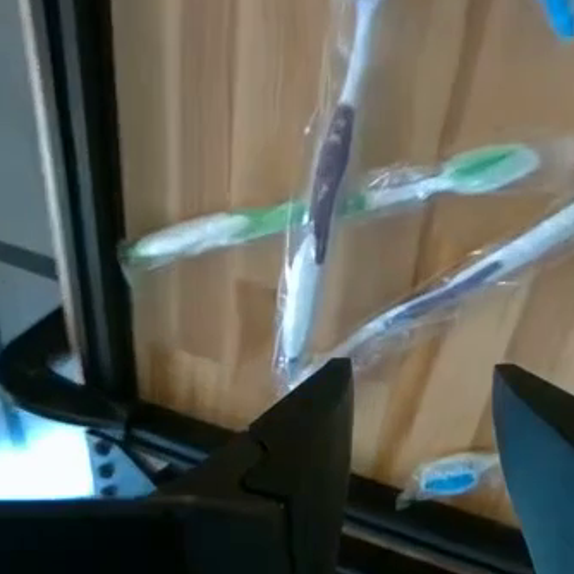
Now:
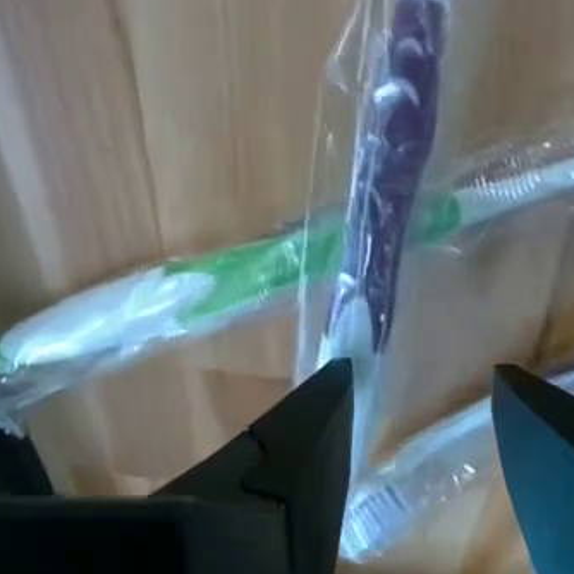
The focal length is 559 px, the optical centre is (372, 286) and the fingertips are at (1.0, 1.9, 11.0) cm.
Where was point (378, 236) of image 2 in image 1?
[321, 203]
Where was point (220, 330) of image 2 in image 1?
[249, 249]
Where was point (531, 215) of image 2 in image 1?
[402, 206]
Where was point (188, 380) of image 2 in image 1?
[228, 283]
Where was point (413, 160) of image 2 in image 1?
[340, 168]
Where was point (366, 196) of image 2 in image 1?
[318, 183]
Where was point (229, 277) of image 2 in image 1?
[256, 217]
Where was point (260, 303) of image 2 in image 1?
[269, 235]
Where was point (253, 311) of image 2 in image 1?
[265, 239]
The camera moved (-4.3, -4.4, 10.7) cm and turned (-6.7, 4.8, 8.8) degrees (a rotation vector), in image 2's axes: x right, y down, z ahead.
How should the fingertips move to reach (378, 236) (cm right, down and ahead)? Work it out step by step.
Match in image 1: (321, 203)
Lens distortion: small
Without the rotation = (321, 203) rotated by (6.7, -4.8, -8.8) degrees = (254, 146)
Disparity in x = 254 - 378 = -124 px
Pixels from centre = 254 - 372 = -118 px
Depth = (focal length * move right - pixels from centre * move ahead) / disparity = (559 * (-4.3) - (-118) * 10.7) / (-124) = (-2403.7 - (-1262.6)) / (-124) = -1141.1 / (-124) = 9.2 cm
Right of the camera = (x - centre x) * depth / focal length = (378 - 372) * 9.2 / 559 = 0.1 cm
Down from the camera = (y - centre y) * depth / focal length = (236 - 286) * 9.2 / 559 = -0.8 cm
From the fingertips = (right, down, depth) - fingertips = (0.1, -0.8, 9.2) - (1.0, 1.9, 11.0) = (-0.9, -2.7, -1.8) cm
Is that point where the fingertips would close? no
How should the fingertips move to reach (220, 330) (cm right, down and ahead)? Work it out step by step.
Match in image 1: (249, 249)
Lens distortion: small
Without the rotation = (249, 249) rotated by (6.7, -4.8, -8.8) degrees = (188, 205)
Disparity in y = 205 - 330 = -125 px
Pixels from centre = 205 - 286 = -81 px
Depth = (focal length * move down - pixels from centre * move ahead) / disparity = (559 * (-4.4) - (-81) * 10.7) / (-125) = (-2459.6 - (-866.7)) / (-125) = -1592.9 / (-125) = 12.7 cm
Right of the camera = (x - centre x) * depth / focal length = (220 - 372) * 12.7 / 559 = -3.5 cm
Down from the camera = (y - centre y) * depth / focal length = (330 - 286) * 12.7 / 559 = 1.0 cm
From the fingertips = (right, down, depth) - fingertips = (-3.5, 1.0, 12.7) - (1.0, 1.9, 11.0) = (-4.5, -0.9, 1.7) cm
Is that point where the fingertips would close? no
